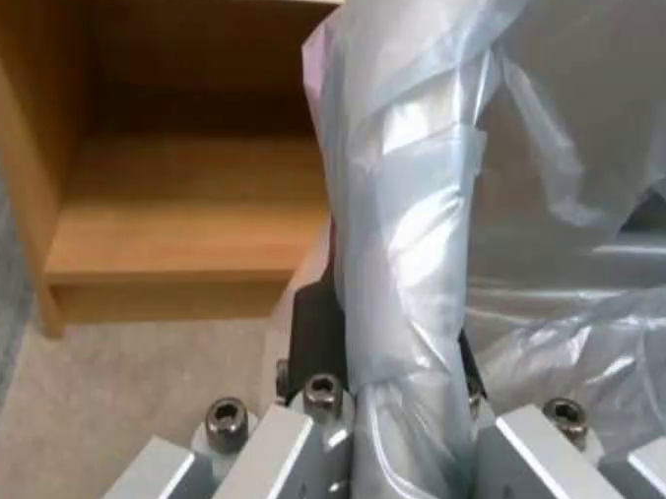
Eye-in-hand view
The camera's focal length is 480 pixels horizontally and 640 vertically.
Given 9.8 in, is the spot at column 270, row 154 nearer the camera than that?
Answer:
No
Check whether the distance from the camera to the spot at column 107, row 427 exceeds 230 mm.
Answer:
Yes
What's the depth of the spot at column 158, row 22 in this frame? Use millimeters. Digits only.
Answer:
642
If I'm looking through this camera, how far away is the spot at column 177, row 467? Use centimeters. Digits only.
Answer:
8.2
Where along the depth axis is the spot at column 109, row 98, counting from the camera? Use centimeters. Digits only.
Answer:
64.5
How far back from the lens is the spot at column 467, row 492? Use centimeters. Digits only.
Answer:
9.5
